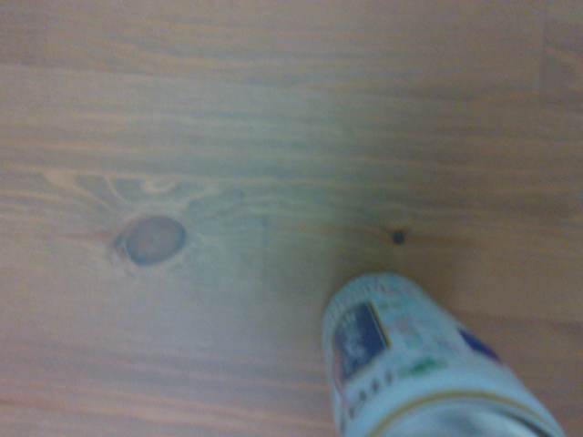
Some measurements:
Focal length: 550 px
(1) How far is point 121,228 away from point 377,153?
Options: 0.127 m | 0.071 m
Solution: 0.127 m
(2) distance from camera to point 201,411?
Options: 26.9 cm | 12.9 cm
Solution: 26.9 cm
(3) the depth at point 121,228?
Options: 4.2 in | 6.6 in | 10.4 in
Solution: 10.4 in
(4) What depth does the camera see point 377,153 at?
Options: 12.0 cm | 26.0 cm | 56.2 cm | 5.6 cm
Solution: 26.0 cm
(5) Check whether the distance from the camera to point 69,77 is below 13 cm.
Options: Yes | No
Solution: No
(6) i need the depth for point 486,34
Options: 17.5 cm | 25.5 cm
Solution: 25.5 cm
